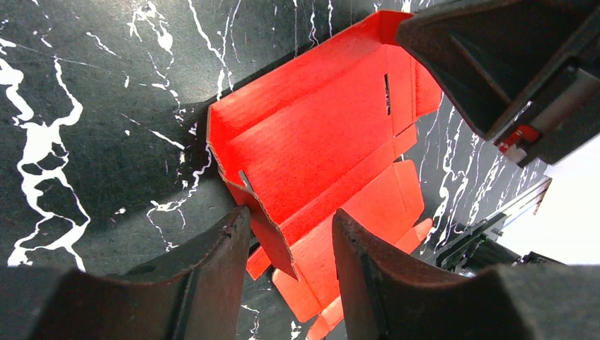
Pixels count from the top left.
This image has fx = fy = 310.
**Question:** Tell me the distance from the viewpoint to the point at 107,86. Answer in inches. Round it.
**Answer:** 5 inches

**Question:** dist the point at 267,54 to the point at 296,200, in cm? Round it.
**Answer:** 10 centimetres

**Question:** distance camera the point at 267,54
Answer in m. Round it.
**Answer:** 0.16 metres

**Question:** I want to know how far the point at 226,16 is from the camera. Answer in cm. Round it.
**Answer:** 14 centimetres

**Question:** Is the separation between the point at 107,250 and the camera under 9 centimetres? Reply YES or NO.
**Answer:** NO

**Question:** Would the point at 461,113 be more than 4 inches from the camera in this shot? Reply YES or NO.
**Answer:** YES

